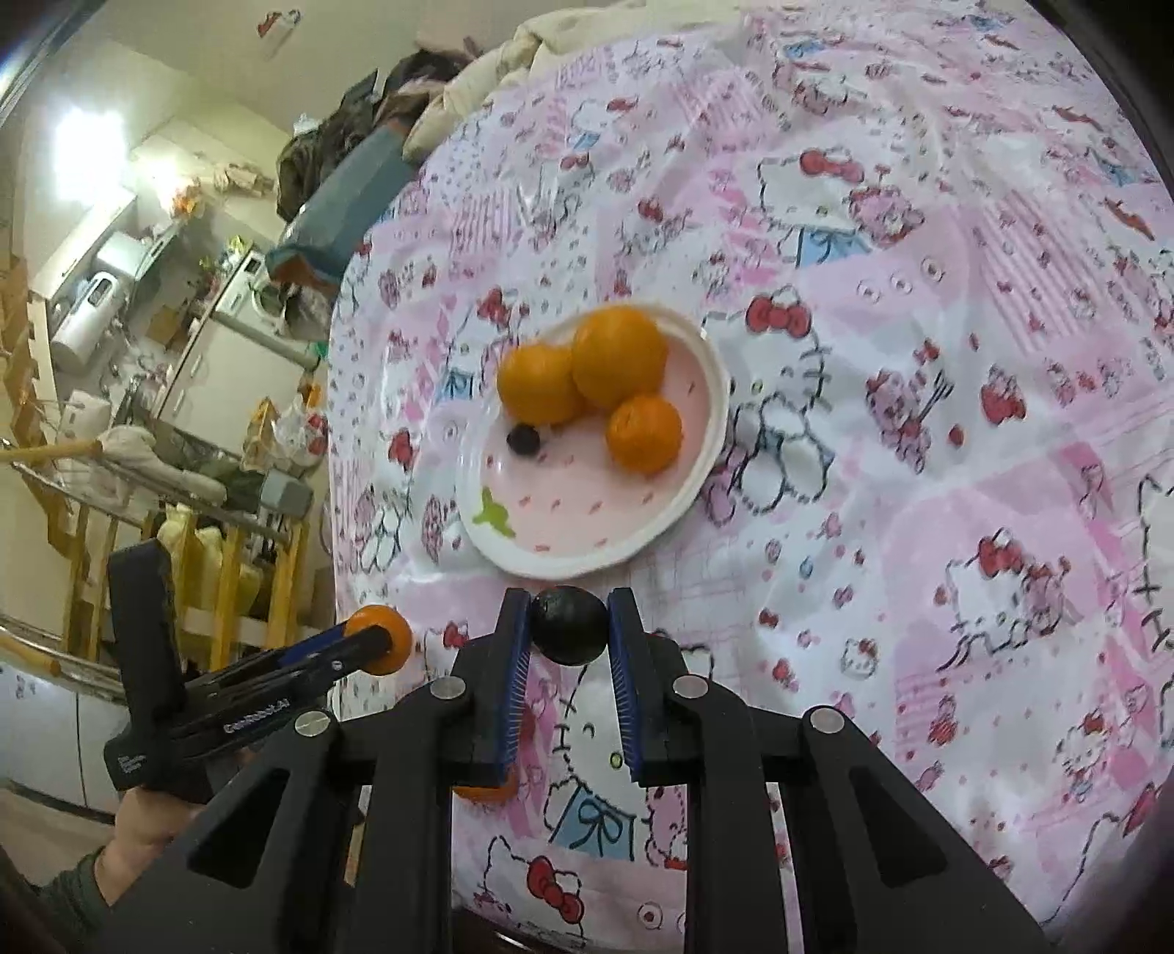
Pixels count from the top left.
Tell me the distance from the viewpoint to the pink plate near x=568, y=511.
Close to 290 mm.

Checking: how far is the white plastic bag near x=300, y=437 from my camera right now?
That's 1783 mm.

